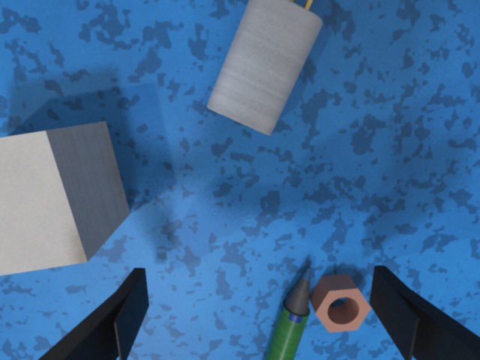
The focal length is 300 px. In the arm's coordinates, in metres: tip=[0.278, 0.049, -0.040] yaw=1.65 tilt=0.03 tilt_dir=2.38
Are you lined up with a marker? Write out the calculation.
Marker: at (291, 322)
Going straight down, the gripper lands at: (255, 260)
Offset right in the image ~ 0.017 m
Offset up in the image ~ -0.028 m
Image right, in the arm's axes = (cos(yaw), sin(yaw)) = (cos(1.65), sin(1.65)) = (-0.079, 0.997)
Image up, in the arm's axes = (-sin(yaw), cos(yaw)) = (-0.997, -0.079)
Move = offset right * image right + offset up * image up = 0.017 * (-0.079, 0.997) + (-0.028) * (-0.997, -0.079) = (0.027, 0.019) m
New position = tip + move = (0.278, 0.049) + (0.027, 0.019) = (0.305, 0.068) m
Distance to move = sqrt(0.027**2 + 0.019**2) = 0.033 m
Lined up (within 0.02 m)? 0.033 >= 0.02, so no
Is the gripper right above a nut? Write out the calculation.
Nut: at (343, 312)
Going straight down, the gripper lands at: (255, 260)
Offset right in the image ~ 0.049 m
Offset up in the image ~ -0.030 m
Image right, in the arm's axes = (cos(yaw), sin(yaw)) = (cos(1.65), sin(1.65)) = (-0.079, 0.997)
Image up, in the arm's axes = (-sin(yaw), cos(yaw)) = (-0.997, -0.079)
Move = offset right * image right + offset up * image up = 0.049 * (-0.079, 0.997) + (-0.030) * (-0.997, -0.079) = (0.026, 0.051) m
New position = tip + move = (0.278, 0.049) + (0.026, 0.051) = (0.304, 0.100) m
Distance to move = sqrt(0.026**2 + 0.051**2) = 0.057 m
Lined up (within 0.02 m)? 0.057 >= 0.02, so no
